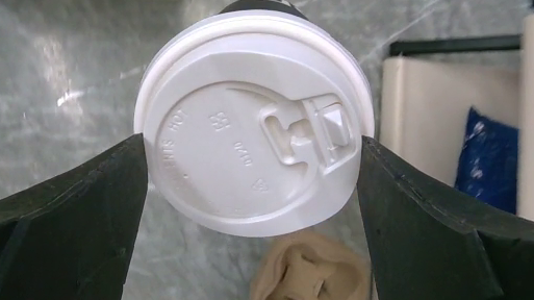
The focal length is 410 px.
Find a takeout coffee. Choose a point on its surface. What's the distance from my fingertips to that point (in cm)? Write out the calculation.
Where the fingertips would meet: at (252, 144), depth ≈ 14.9 cm
Takeout coffee: at (254, 139), depth ≈ 13.8 cm
Ahead = object depth − fingertip depth = 13.8 − 14.9 = -1.1 cm
Right of the fingertips ≈ 0.1 cm
Down from the fingertips ≈ -0.3 cm
Distance = √(ahead² + right² + down²) = √((-1.1)² + 0.1² + (-0.3)²) = 1.1 cm
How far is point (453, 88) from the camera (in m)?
0.455
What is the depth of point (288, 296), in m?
0.423
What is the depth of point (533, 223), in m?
0.073
